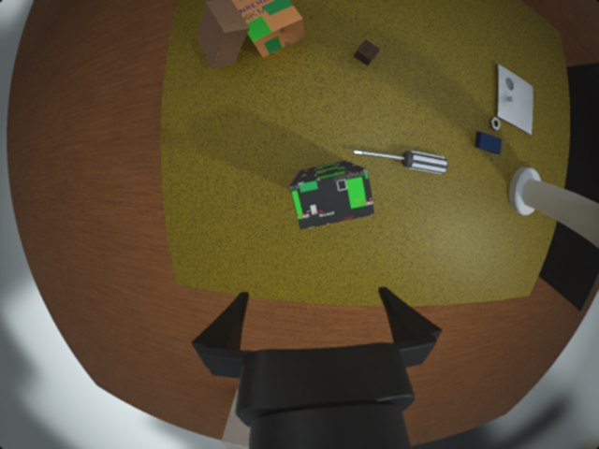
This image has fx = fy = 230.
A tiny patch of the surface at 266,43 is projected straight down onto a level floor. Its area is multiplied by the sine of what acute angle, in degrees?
0°

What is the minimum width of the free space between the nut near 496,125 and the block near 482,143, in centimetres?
1.3 cm

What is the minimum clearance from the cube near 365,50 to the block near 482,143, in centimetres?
19.5 cm

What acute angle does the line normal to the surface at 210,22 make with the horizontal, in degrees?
36°

